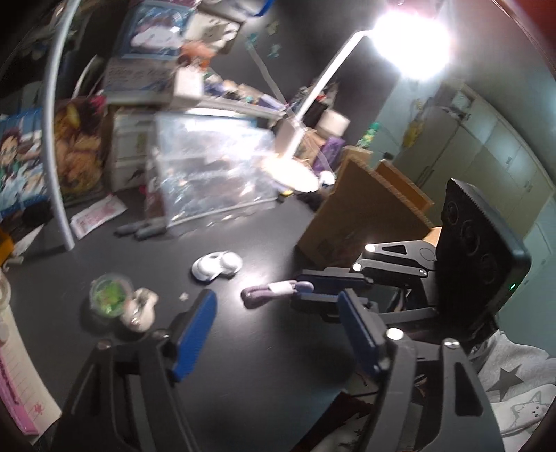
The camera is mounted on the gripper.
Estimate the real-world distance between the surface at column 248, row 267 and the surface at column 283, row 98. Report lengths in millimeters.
532 mm
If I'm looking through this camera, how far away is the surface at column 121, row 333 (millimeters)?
148 mm
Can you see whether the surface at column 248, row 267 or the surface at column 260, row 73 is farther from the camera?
The surface at column 260, row 73
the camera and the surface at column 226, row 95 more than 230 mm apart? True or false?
True
